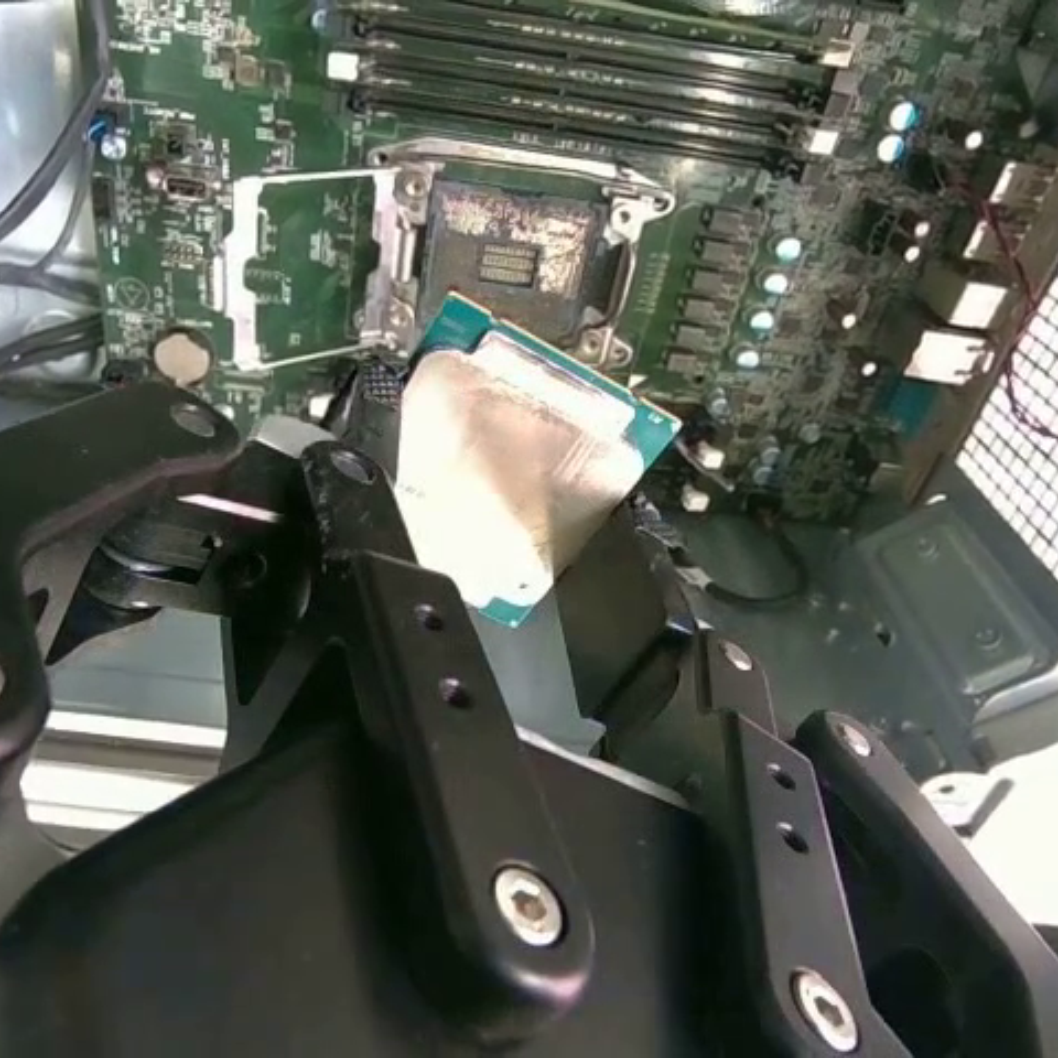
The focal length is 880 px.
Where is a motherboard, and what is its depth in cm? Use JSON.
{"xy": [695, 192], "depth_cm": 29.0}
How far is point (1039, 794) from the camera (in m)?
0.24
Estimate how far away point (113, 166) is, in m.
0.29
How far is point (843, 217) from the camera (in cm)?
29.3
